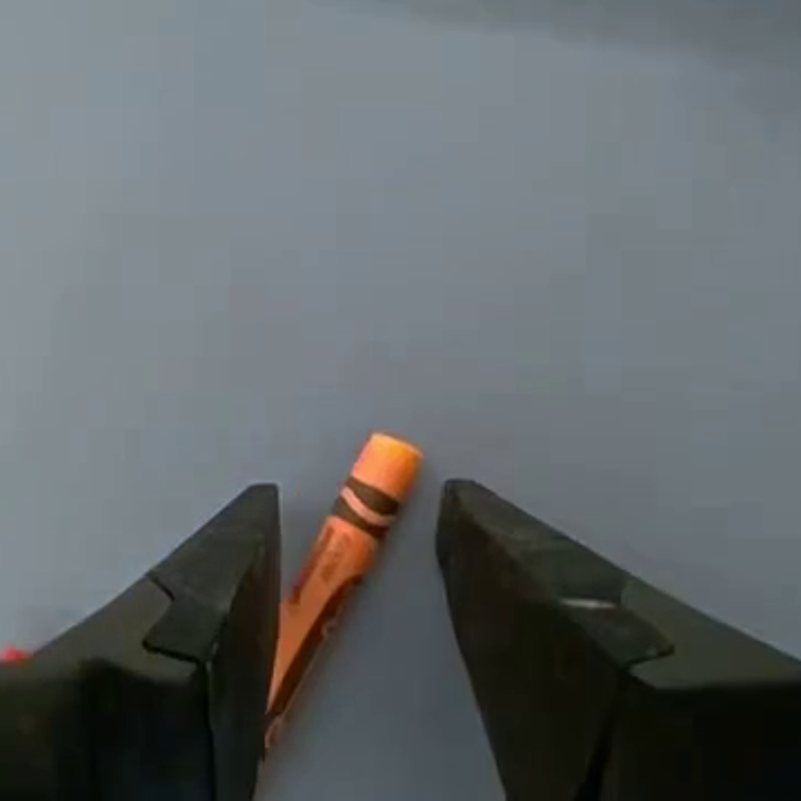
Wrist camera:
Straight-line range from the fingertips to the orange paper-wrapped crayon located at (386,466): 0.3in.
